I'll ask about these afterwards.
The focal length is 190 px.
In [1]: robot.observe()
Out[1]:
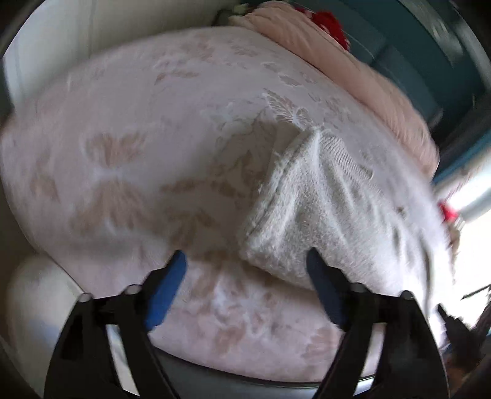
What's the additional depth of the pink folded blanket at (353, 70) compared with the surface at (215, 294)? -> roughly 51.1 cm
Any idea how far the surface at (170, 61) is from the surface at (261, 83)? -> roughly 18.5 cm
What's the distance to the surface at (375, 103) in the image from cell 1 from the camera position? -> roughly 73.7 cm
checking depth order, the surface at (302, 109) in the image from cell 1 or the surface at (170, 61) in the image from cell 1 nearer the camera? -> the surface at (170, 61) in the image from cell 1
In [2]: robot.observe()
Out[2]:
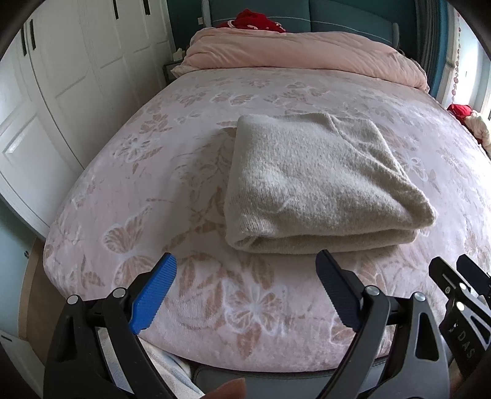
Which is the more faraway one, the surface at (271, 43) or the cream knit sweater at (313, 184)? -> the surface at (271, 43)
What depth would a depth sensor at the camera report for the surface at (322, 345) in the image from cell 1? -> roughly 14.7 cm
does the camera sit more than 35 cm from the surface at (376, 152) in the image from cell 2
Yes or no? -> no
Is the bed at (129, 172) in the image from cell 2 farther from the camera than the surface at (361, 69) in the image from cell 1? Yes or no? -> no
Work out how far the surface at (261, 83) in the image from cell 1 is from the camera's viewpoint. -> roughly 32.8 cm
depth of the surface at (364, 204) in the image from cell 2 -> roughly 15.3 cm
